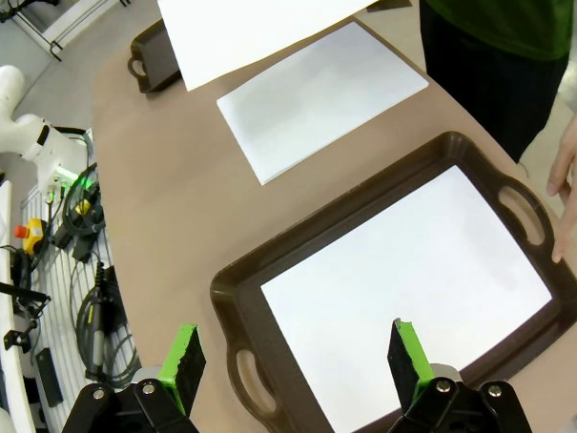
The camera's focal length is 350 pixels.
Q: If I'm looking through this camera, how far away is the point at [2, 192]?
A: 982 mm
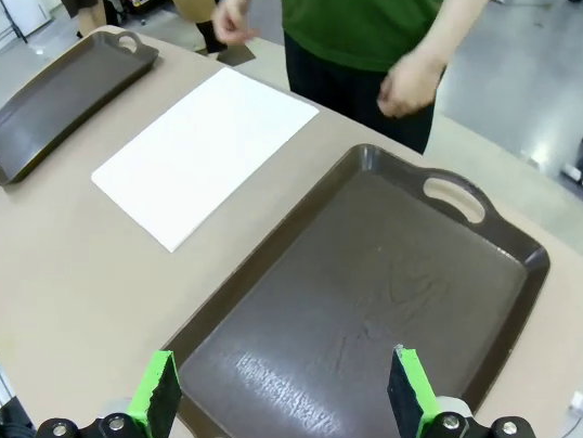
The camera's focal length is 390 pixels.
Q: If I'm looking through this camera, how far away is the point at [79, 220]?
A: 516 mm
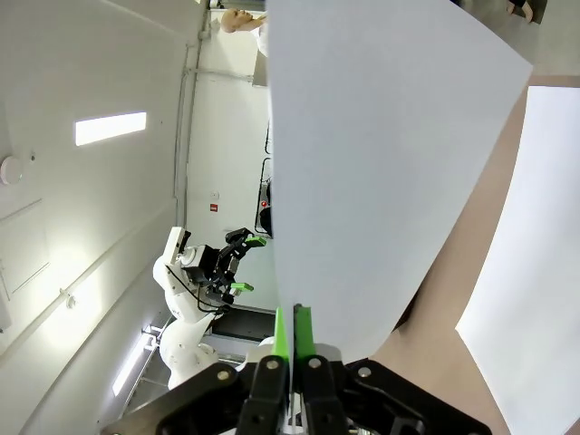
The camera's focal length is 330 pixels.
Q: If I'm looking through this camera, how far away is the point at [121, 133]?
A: 2774 mm
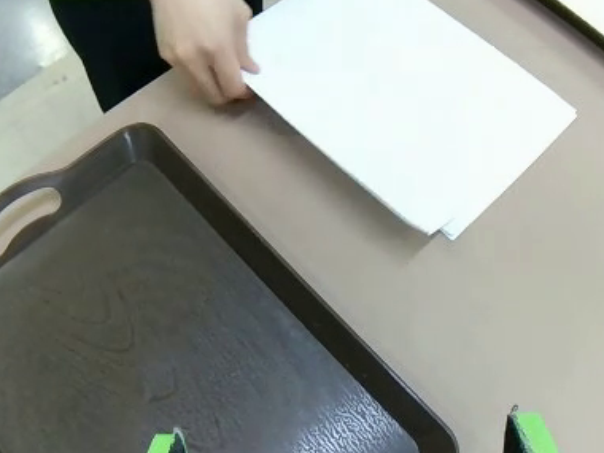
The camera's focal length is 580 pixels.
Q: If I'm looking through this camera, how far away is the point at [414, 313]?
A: 446 mm
